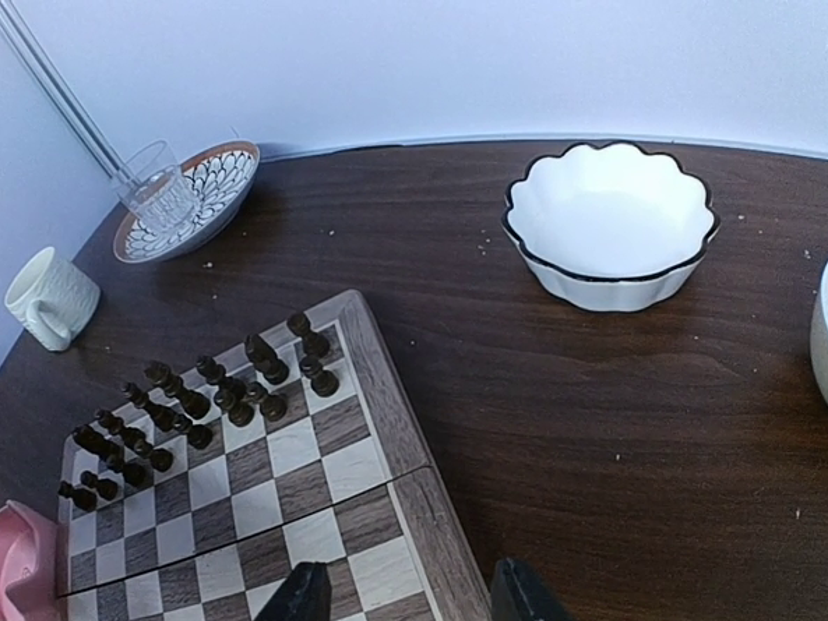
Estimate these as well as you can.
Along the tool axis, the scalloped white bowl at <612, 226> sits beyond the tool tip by 25.1 cm.
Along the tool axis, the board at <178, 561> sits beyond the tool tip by 9.7 cm.
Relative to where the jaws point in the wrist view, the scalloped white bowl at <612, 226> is 3.1 cm up.
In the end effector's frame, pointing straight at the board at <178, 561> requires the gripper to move down.
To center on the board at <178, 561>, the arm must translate left.
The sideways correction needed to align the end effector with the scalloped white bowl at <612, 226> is 14.6 cm right.
